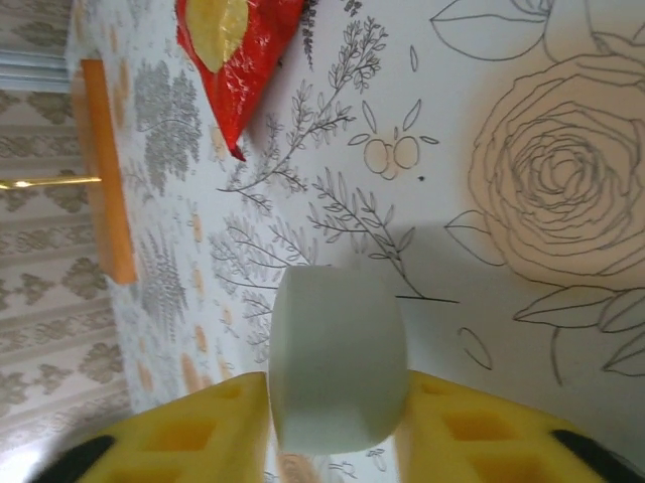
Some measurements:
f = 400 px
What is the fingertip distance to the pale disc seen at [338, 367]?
Around 22 mm to the pale disc seen at [338, 367].

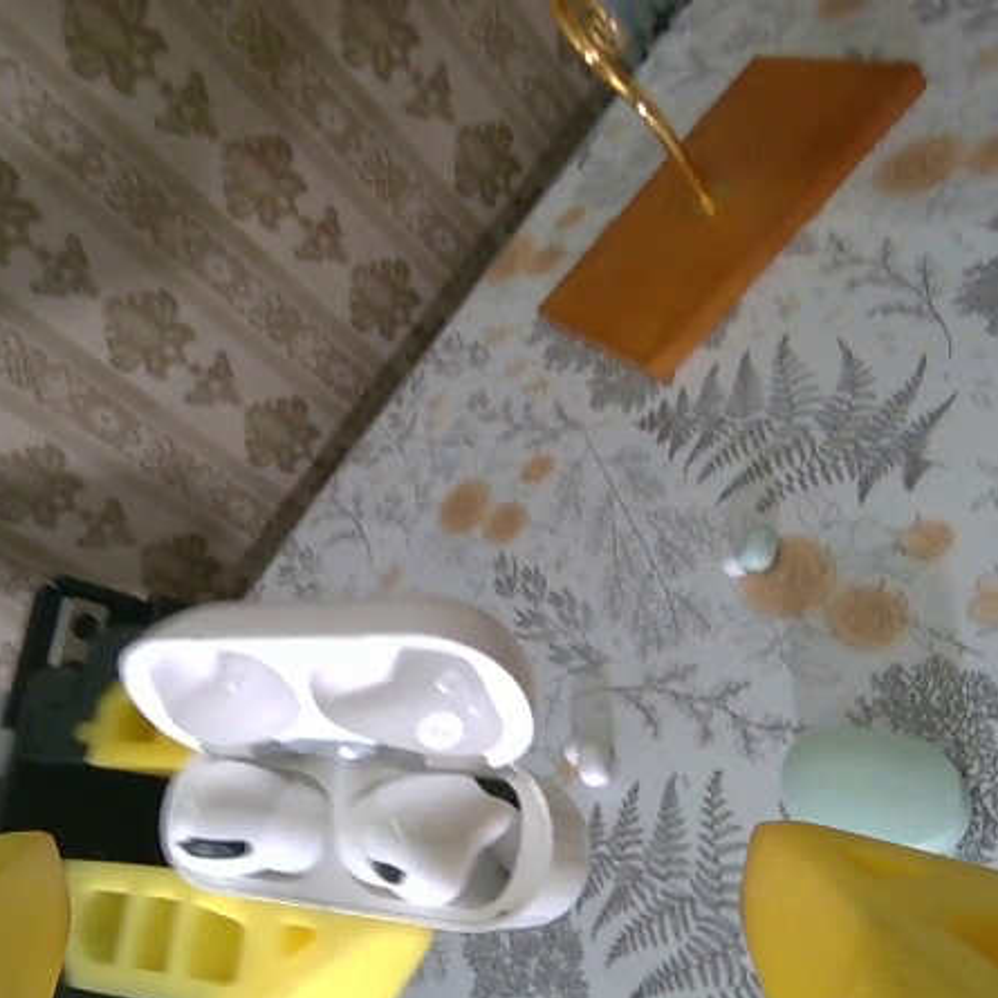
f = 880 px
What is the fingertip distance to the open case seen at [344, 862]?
Around 23 mm to the open case seen at [344, 862].

